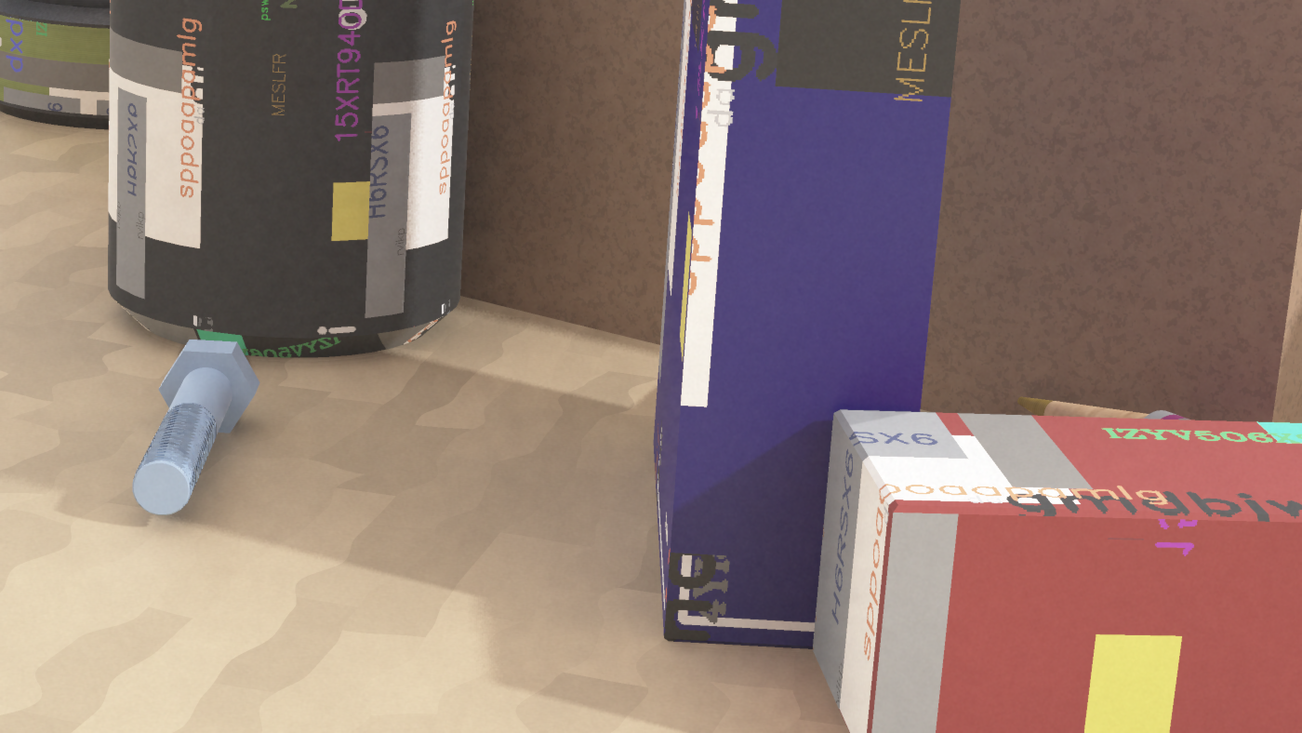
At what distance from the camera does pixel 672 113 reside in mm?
553

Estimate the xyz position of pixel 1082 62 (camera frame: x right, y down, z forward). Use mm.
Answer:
(83, -58, 497)

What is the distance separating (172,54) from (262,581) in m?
0.146

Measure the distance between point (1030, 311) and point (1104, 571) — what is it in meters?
0.165

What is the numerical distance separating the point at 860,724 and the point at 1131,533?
47 millimetres

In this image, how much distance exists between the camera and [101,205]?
658mm

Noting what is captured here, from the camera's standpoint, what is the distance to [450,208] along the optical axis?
54.9cm

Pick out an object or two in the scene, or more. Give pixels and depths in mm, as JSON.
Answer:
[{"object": "bolt", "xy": [192, 420], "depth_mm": 455}]

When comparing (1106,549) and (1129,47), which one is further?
(1129,47)

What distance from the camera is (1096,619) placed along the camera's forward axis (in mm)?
357

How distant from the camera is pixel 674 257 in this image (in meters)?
0.447

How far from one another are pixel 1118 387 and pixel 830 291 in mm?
137

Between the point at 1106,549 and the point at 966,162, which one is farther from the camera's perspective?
the point at 966,162

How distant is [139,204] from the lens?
21.03 inches

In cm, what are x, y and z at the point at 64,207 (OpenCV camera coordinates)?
(-14.8, -4.0, 65.3)

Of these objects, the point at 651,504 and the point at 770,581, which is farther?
the point at 651,504

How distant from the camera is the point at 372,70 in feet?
1.709

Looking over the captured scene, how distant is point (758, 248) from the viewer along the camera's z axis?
1.263ft
